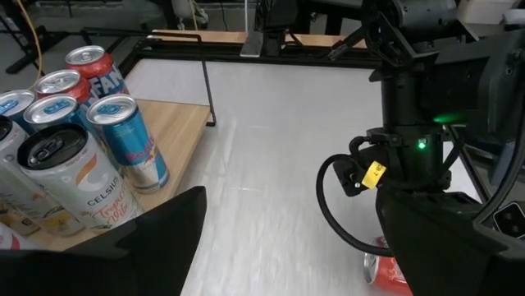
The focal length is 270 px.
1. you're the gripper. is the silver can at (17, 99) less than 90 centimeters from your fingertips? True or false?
True.
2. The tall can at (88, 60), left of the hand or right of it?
Left.
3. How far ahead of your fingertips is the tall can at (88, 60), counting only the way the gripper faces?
31 centimeters.
